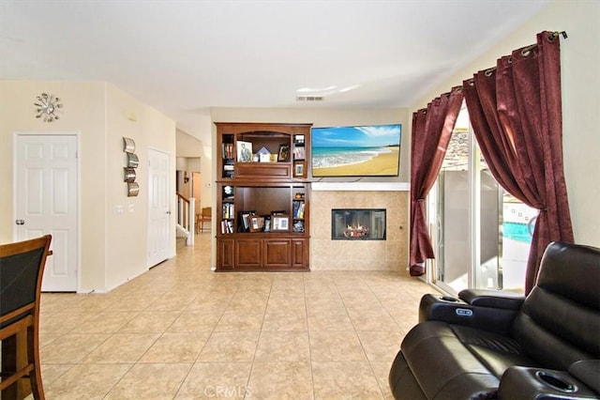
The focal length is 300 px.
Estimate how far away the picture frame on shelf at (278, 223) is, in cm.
535.9
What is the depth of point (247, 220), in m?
5.38
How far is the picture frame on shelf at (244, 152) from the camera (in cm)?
531.2
